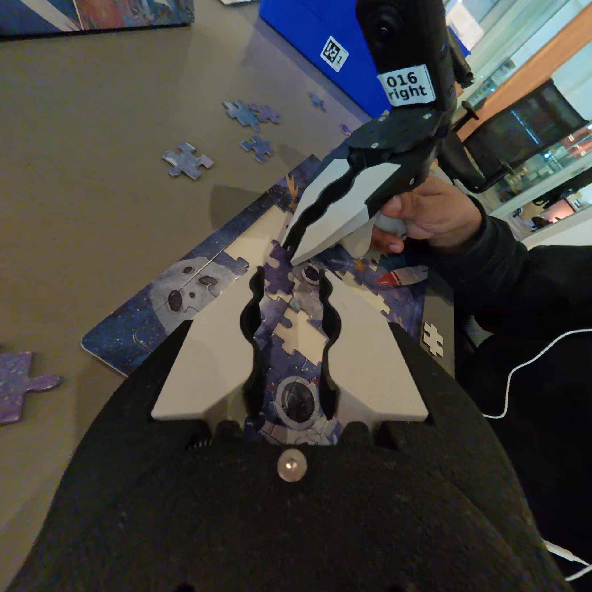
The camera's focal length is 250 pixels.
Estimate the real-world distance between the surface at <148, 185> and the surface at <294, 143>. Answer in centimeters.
about 19.2 centimetres

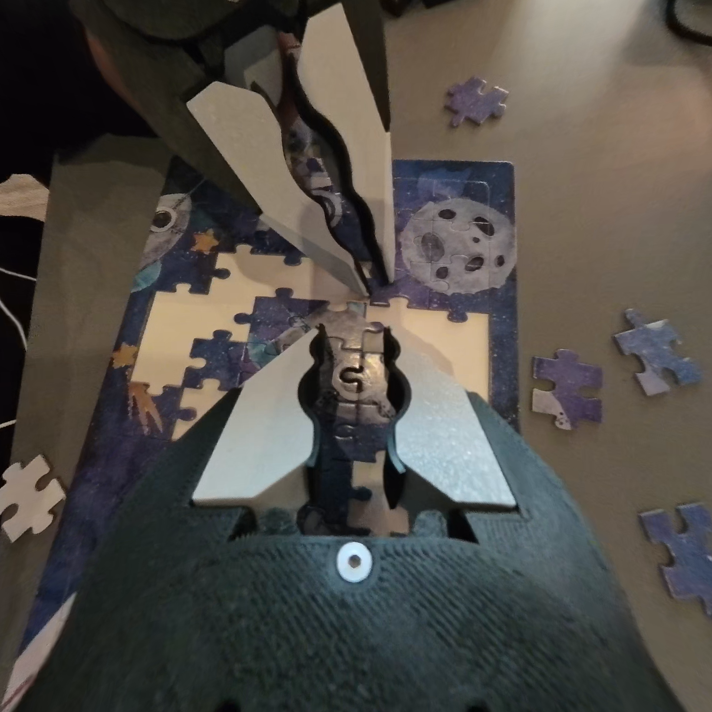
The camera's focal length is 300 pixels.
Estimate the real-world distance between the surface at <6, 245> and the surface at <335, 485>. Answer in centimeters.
about 26.3 centimetres

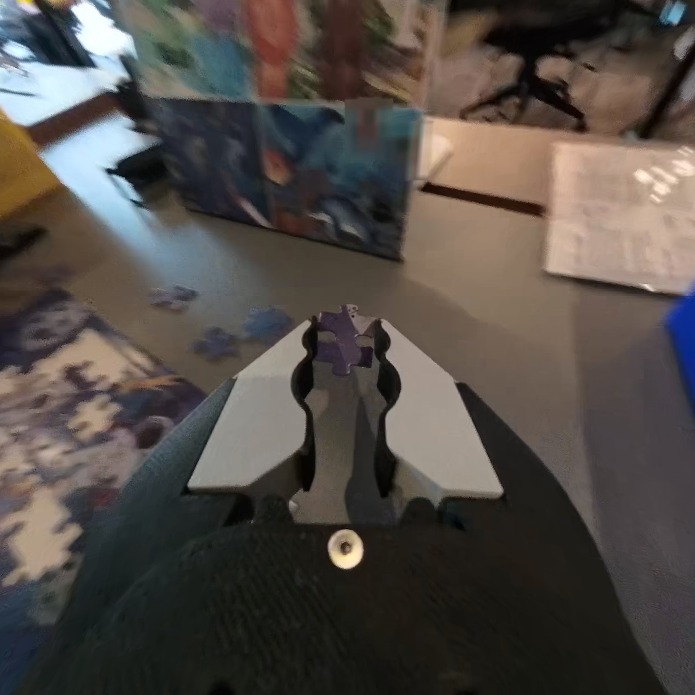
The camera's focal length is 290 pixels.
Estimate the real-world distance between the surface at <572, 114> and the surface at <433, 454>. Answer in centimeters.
about 235.6 centimetres

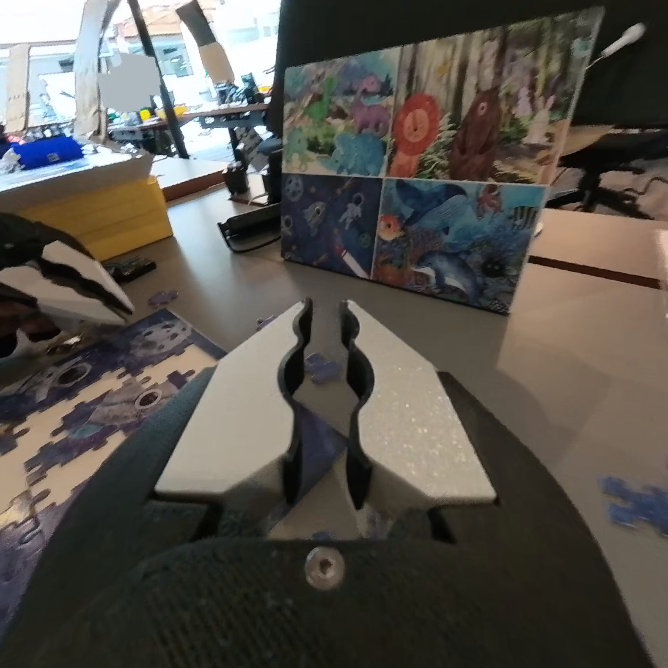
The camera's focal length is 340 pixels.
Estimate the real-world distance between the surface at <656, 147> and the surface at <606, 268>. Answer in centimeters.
about 182.8 centimetres

